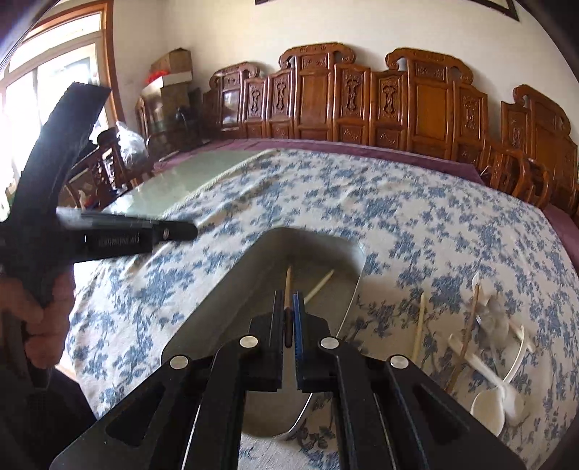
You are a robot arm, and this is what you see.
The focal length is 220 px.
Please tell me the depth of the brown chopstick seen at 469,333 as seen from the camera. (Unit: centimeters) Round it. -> The depth is 17 centimeters.
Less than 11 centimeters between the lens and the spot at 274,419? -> Nope
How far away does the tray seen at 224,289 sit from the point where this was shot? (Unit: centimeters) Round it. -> Approximately 21 centimeters.
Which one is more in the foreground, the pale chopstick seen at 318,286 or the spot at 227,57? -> It looks like the pale chopstick seen at 318,286 is nearer.
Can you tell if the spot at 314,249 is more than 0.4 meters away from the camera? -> Nope
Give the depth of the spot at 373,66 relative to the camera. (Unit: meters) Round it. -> It's roughly 0.93 meters from the lens.
